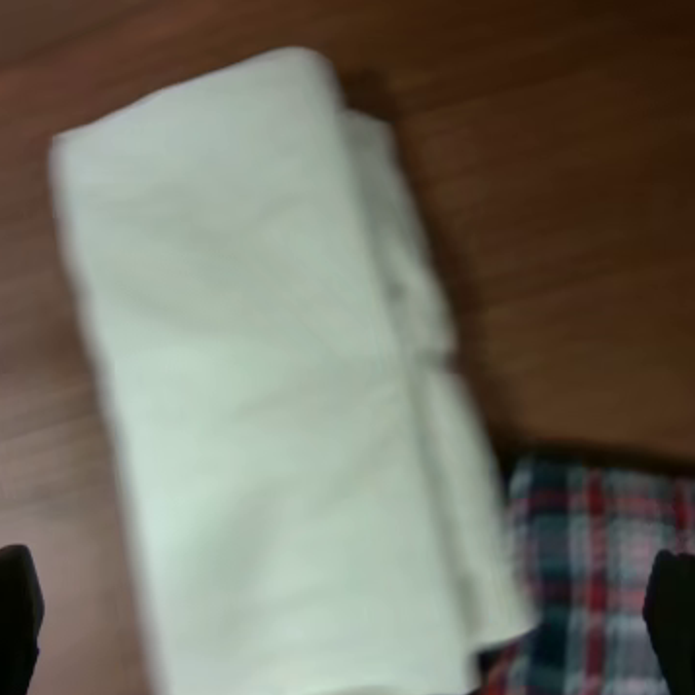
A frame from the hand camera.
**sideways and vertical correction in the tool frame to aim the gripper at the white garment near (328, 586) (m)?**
left: 0.015 meters and down: 0.147 meters

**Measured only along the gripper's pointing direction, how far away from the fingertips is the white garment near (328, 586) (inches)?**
roughly 5.7 inches

